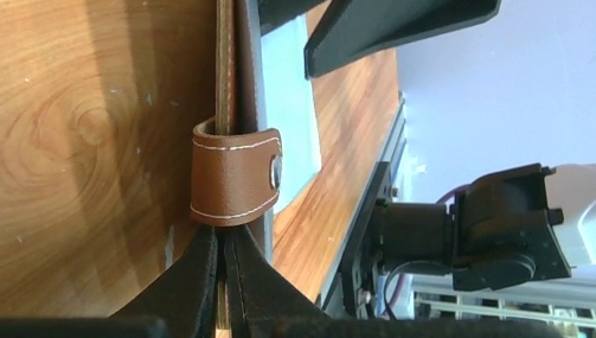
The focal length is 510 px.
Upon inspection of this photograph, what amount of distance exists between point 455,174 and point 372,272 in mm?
390

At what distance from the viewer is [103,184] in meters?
0.129

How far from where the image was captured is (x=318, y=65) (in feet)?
0.608

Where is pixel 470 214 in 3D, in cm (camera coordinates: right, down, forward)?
(13.6, 3.6, 42.8)

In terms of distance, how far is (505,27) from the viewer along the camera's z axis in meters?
0.667

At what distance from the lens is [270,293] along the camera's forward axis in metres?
0.093

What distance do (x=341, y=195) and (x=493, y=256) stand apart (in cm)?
12.5

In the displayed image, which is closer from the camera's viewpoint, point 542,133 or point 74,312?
point 74,312

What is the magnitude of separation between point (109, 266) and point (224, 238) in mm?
33

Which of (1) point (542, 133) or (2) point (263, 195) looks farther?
(1) point (542, 133)

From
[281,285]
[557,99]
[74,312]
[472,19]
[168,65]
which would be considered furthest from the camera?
[557,99]

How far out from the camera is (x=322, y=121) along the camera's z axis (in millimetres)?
333

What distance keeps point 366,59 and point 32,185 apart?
0.399m

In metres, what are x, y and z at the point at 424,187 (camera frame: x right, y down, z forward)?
(0.185, 0.028, 0.791)

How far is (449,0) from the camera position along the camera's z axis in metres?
0.210

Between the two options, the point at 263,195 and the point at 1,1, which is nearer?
the point at 1,1

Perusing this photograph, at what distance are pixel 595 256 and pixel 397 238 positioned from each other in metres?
0.139

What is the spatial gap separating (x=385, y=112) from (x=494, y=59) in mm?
206

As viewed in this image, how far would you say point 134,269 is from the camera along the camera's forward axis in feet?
0.467

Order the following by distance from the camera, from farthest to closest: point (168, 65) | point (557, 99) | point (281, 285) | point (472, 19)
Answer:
point (557, 99)
point (472, 19)
point (168, 65)
point (281, 285)

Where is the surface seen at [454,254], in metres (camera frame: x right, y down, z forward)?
(0.122, 0.068, 0.426)

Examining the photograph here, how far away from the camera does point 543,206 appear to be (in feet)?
1.323

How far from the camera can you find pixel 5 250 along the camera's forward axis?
9.9 cm
